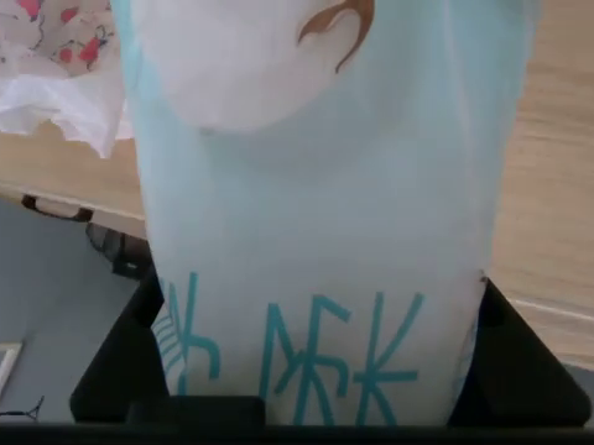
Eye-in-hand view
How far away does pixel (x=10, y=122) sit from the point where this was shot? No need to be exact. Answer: 260 mm
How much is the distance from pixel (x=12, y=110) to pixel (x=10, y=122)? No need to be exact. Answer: 13 mm
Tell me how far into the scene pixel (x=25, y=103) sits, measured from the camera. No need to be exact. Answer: 242 mm
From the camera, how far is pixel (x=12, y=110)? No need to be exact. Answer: 251 mm
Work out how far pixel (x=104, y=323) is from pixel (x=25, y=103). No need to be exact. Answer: 1517 mm
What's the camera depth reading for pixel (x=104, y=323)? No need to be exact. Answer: 1556 mm
